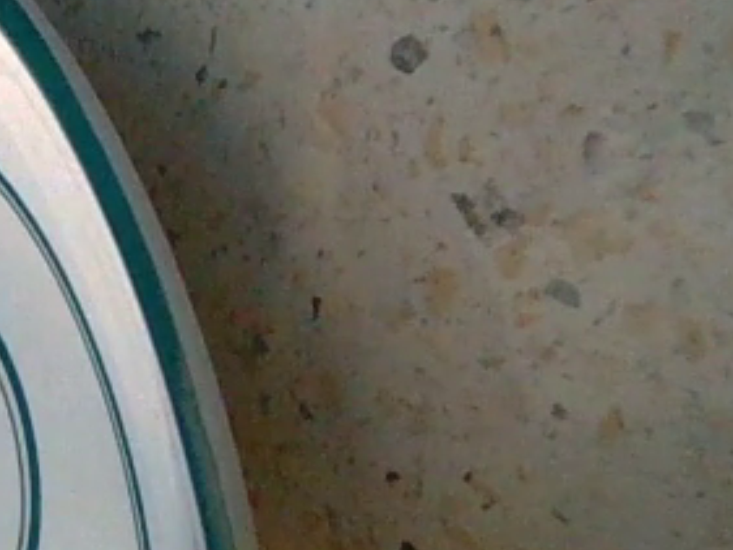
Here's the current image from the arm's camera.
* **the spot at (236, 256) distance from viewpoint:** 0.105 metres
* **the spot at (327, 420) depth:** 0.100 metres
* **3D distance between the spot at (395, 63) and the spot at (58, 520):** 0.070 metres
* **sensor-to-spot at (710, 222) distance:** 0.075 metres
